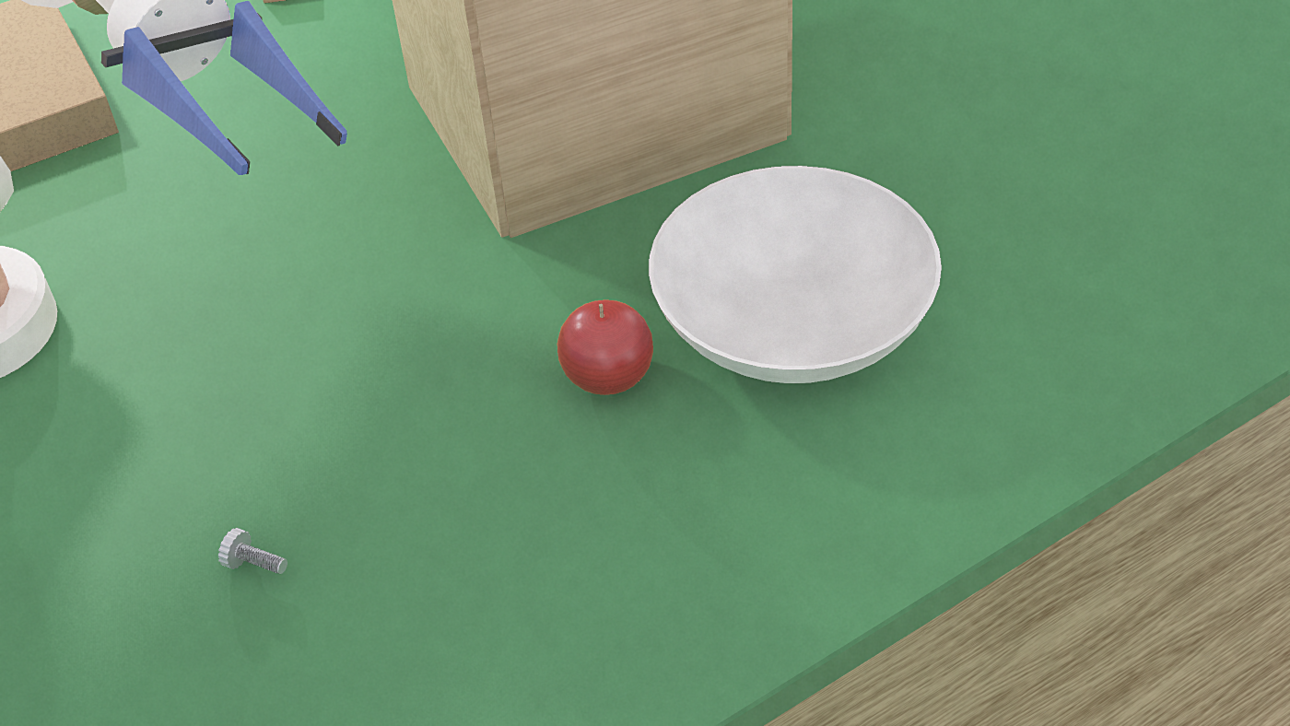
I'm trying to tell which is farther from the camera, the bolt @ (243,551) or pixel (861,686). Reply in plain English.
Of the pair the bolt @ (243,551) and pixel (861,686), the one farther out is pixel (861,686).
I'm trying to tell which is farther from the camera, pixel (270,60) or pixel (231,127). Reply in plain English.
Of the pair pixel (270,60) and pixel (231,127), the one farther out is pixel (231,127).
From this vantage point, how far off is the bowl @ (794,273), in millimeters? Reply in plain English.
The depth of the bowl @ (794,273) is 1181 millimetres.
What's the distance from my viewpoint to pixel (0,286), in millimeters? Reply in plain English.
The distance from the camera to pixel (0,286) is 1155 millimetres.
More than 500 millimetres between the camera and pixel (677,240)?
Yes
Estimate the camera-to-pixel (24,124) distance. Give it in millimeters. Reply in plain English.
Along the camera's viewing axis, pixel (24,124) is 1287 millimetres out.
